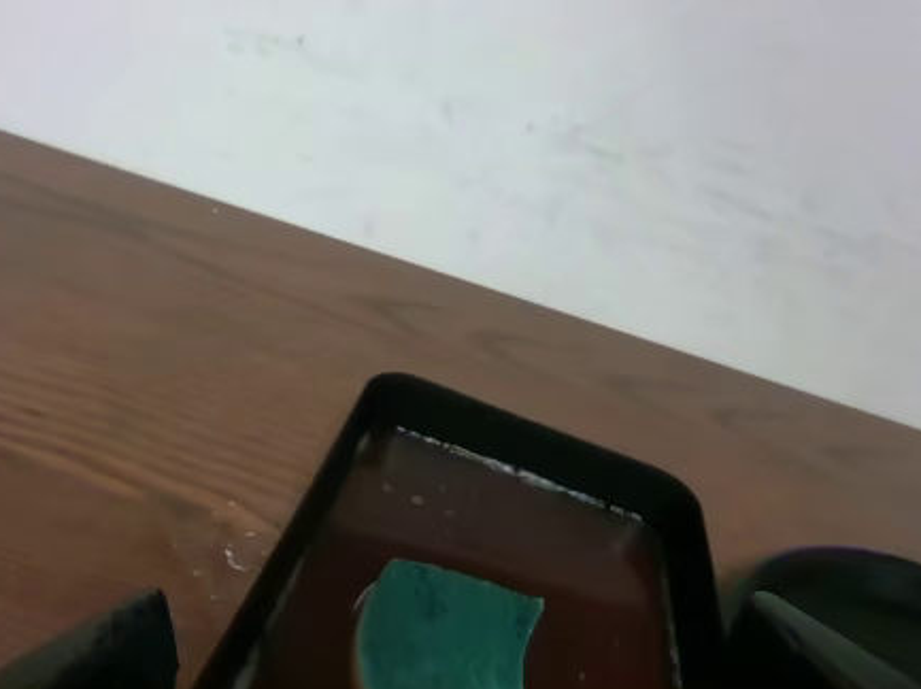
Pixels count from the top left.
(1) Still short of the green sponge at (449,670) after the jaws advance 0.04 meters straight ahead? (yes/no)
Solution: Yes.
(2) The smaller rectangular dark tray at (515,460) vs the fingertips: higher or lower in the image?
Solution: Higher.
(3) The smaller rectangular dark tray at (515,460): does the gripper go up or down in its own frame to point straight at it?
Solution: Down.
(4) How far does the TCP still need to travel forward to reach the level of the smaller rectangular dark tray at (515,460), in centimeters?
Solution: 25.1 centimeters.
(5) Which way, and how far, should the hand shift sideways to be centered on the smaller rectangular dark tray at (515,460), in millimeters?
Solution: Right 33 millimeters.
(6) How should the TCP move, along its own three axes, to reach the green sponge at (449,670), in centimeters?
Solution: Left 0.1 centimeters, down 12.8 centimeters, forward 10.4 centimeters.
